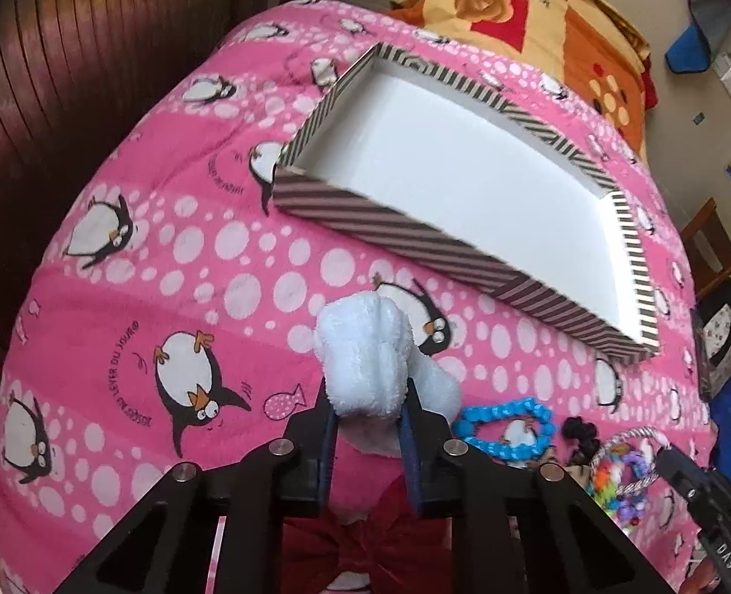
> What's the z-distance of pixel (293, 69) from the camera?
A. 126 mm
B. 232 mm
B
> Which one's nearer, pixel (504, 138) or pixel (579, 368)?
A. pixel (579, 368)
B. pixel (504, 138)
A
> How far back from the lens is pixel (313, 204)?
A. 168 mm
B. 81 mm
A
> need distance pixel (313, 204) to pixel (241, 574)
A. 327 mm
B. 164 mm
B
> For my depth test, please say which of pixel (241, 574) and pixel (130, 475) is the farther object.
A. pixel (130, 475)
B. pixel (241, 574)
A
> How far would I have to move to get from pixel (282, 43) to pixel (504, 138) in a straight line?
A. 489 mm
B. 252 mm
C. 950 mm
B
> How far does the camera sit from pixel (282, 43)?
A. 242 mm
B. 526 mm
C. 1140 mm
D. 2472 mm
A
> How far is pixel (130, 475) located from pixel (293, 69)?
A. 320 mm
B. 536 mm
A
